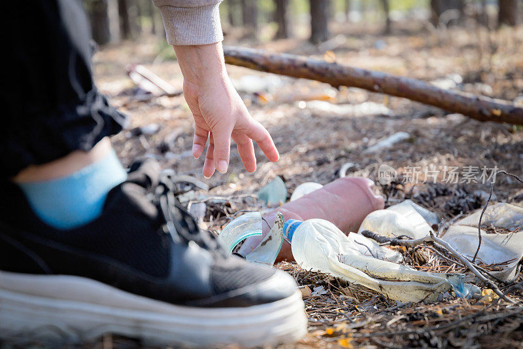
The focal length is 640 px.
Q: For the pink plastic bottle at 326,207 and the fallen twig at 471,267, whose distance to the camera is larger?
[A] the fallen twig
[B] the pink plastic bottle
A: B
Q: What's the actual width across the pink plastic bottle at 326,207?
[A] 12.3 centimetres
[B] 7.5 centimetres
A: B
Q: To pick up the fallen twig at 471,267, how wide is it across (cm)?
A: 0.7 centimetres
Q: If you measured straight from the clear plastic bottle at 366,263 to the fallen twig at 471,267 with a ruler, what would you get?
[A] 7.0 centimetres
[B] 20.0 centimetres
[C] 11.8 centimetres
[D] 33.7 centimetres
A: C
